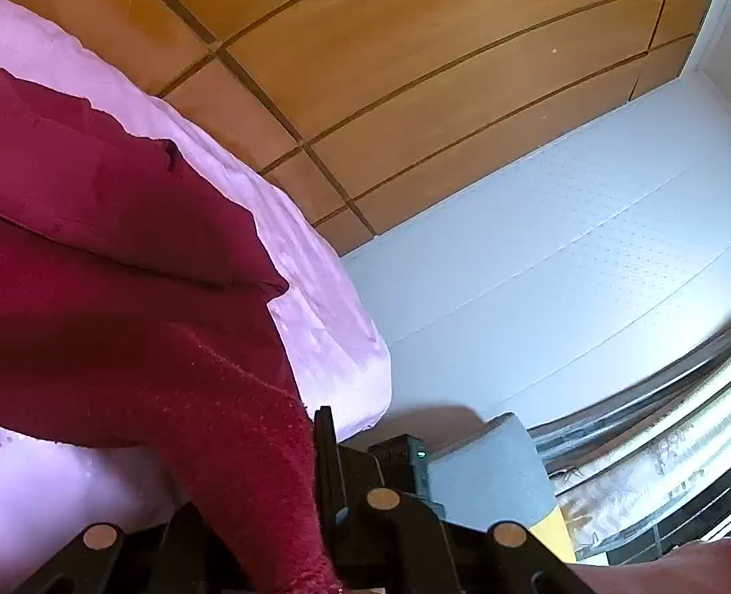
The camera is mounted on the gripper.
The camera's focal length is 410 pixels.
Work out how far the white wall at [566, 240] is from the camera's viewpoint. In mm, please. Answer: 1571 millimetres
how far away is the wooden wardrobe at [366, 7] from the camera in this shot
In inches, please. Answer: 25.3 inches
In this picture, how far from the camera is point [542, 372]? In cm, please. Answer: 155.0 centimetres
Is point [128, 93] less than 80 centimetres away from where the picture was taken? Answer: Yep
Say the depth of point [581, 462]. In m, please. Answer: 1.406 metres
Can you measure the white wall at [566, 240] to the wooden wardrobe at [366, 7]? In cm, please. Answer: 128.2 centimetres
